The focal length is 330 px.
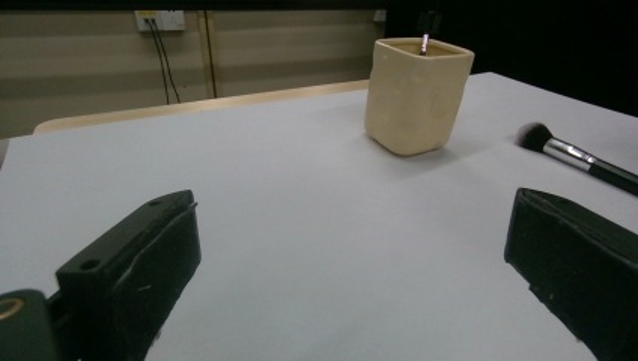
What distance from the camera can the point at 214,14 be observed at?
53.73 inches

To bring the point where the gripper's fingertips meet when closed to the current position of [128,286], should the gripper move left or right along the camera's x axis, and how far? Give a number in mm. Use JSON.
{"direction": "left", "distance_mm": 46}

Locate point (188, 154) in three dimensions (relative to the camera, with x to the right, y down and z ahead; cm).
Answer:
(-13.6, -2.8, 34.0)

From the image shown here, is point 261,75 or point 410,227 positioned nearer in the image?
point 410,227

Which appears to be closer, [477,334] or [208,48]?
[477,334]

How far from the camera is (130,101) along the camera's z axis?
1.339 meters

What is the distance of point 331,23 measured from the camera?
1.662 m

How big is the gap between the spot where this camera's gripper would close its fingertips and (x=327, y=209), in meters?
0.164

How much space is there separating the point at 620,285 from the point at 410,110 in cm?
27.9

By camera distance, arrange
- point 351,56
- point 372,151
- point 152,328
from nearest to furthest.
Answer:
point 152,328, point 372,151, point 351,56

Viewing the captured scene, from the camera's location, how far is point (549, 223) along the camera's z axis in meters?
0.077

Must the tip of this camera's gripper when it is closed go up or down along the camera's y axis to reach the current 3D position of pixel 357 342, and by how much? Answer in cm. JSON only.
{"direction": "down", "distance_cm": 8.3}

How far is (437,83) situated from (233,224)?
0.746 feet

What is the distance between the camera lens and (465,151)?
382 millimetres

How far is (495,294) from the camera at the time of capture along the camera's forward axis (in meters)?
0.214

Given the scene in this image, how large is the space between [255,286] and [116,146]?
244 millimetres

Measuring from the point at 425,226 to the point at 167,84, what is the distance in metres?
1.408

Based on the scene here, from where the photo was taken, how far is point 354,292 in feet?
0.687

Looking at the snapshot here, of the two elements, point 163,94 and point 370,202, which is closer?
point 370,202

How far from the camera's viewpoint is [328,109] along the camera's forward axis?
0.462 meters

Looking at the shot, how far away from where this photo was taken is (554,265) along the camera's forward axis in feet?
0.249

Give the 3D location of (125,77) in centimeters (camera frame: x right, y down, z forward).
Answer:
(-77.0, -41.2, 128.9)

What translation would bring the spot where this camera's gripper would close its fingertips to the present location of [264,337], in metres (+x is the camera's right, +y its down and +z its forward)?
(-0.040, 0.080, 0.067)

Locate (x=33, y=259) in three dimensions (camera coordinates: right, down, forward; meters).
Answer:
(-0.190, 0.052, 0.216)

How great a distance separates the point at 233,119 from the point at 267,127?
46mm

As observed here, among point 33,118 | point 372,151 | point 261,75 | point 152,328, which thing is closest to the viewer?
point 152,328

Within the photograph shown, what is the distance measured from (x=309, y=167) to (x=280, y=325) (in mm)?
174
